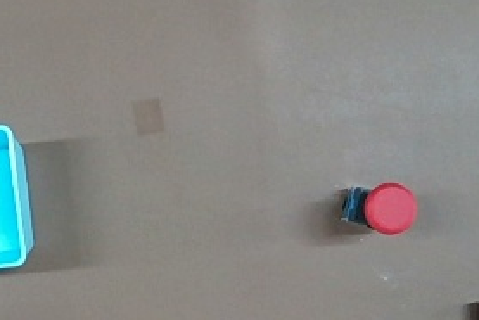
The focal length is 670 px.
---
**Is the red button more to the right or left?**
right

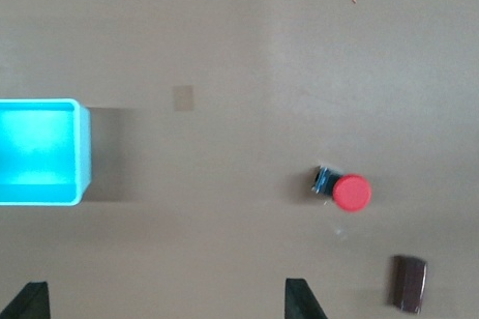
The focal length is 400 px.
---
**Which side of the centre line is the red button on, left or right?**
right

